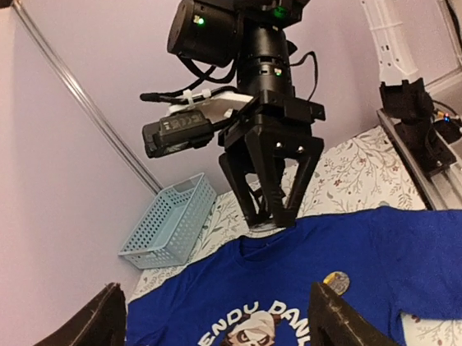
Determine the left-right offset of the clothing at pixel <237, 303> from the fingertips. Answer: 3.7 cm right
9.8 cm forward along the gripper axis — would that still leave it short of the clothing at pixel <237, 303>? True or false? Answer: true
